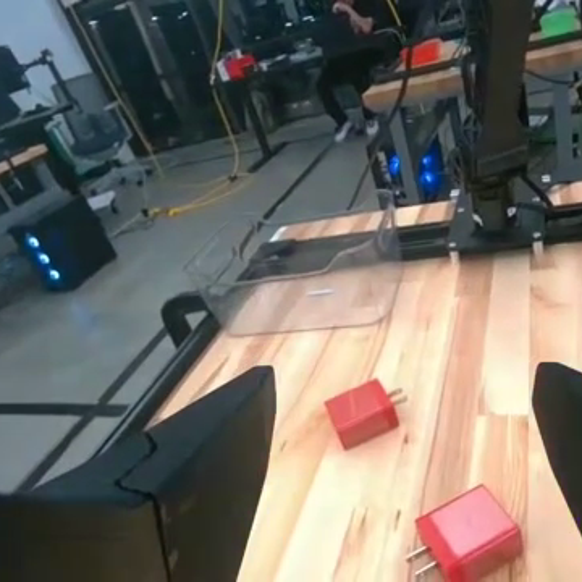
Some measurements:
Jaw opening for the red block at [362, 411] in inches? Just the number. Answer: 2.2
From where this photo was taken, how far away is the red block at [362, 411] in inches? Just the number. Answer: 18.4
